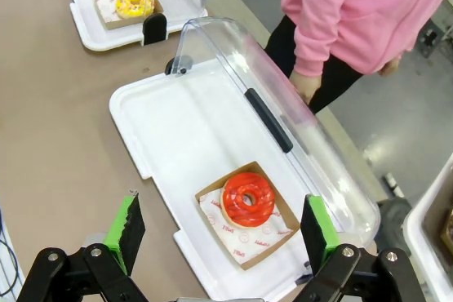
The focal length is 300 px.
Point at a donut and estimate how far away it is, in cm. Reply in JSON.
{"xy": [246, 195], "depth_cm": 47.6}
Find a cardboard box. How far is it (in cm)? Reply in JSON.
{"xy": [292, 222], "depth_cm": 47.5}
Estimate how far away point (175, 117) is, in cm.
54.6
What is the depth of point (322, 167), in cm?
36.8
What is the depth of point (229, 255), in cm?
43.8
